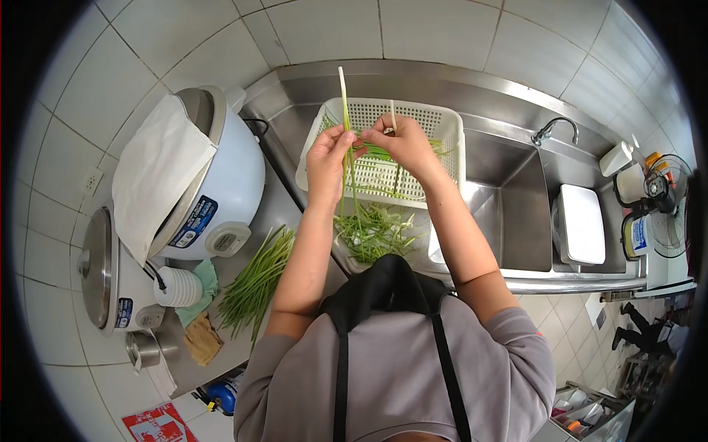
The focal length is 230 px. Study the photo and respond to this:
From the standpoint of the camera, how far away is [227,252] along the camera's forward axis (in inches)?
19.39

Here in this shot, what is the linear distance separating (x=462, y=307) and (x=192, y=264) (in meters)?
0.726

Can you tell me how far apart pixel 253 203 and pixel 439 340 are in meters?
0.505

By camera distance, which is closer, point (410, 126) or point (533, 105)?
point (410, 126)

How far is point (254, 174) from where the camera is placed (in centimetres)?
51.0

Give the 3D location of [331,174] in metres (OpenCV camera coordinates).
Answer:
(-0.036, -0.072, 0.303)

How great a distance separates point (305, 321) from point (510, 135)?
0.806 metres

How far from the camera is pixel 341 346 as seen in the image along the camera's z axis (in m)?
0.230

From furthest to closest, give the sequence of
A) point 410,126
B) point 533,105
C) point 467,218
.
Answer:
point 533,105 > point 467,218 > point 410,126

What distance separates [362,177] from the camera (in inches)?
24.59

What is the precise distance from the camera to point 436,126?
0.577 metres

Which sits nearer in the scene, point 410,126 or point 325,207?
point 410,126

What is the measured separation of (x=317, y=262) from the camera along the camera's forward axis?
342mm

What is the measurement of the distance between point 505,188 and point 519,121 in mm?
350

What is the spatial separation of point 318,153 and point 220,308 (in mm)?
508

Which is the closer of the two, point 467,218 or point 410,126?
point 410,126

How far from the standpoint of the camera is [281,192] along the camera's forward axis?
68.9 centimetres

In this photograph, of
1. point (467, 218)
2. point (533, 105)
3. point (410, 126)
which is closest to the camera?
point (410, 126)

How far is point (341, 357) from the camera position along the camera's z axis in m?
0.216

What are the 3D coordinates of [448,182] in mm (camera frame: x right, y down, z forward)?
(121, -59, 285)

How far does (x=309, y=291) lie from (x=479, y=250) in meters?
0.277

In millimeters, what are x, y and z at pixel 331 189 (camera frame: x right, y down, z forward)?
(-37, -52, 314)

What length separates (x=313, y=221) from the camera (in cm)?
32.1
